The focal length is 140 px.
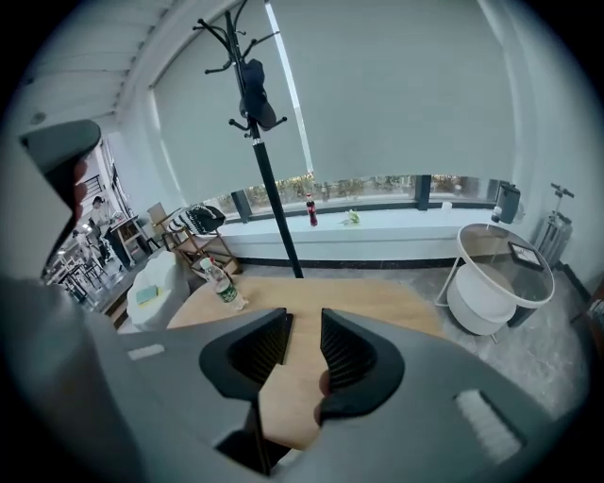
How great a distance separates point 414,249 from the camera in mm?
864

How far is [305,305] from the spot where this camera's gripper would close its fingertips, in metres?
0.371

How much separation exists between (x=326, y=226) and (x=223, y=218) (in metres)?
0.854

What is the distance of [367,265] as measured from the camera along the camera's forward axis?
3.506 ft

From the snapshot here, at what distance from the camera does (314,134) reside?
82.5 cm

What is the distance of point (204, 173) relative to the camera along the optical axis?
1.234 meters

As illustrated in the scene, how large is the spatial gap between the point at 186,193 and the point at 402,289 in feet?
7.414

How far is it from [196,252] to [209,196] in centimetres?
74.7

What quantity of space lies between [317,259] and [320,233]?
0.919 feet

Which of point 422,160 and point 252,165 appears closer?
point 422,160

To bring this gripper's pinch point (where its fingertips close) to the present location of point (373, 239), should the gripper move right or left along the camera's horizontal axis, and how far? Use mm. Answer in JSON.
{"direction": "right", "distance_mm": 484}

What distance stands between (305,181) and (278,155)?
0.351 metres

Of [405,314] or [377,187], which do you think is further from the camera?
[377,187]

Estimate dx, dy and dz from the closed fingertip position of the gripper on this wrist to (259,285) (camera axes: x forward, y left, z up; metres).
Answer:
(0.445, 0.177, -0.140)

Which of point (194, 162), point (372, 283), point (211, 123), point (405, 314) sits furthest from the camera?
point (194, 162)

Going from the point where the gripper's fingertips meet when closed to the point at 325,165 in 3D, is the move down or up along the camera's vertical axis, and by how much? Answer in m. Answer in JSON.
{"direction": "up", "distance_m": 0.566}

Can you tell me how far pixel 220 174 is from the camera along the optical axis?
1192 millimetres

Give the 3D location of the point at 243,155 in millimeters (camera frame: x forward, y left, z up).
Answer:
(1033, 499, 694)

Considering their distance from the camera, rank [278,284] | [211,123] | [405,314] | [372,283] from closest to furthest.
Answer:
[405,314]
[372,283]
[278,284]
[211,123]

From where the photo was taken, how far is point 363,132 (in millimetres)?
735

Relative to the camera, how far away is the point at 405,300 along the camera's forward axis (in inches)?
13.94

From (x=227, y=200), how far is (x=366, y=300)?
1.769 meters

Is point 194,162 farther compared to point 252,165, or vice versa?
point 194,162

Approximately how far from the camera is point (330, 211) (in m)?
1.220

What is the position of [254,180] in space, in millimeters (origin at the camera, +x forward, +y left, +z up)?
(1148, 431, 503)

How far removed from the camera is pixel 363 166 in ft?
2.806

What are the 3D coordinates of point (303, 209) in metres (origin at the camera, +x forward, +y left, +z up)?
(1.295, 0.004, 0.264)
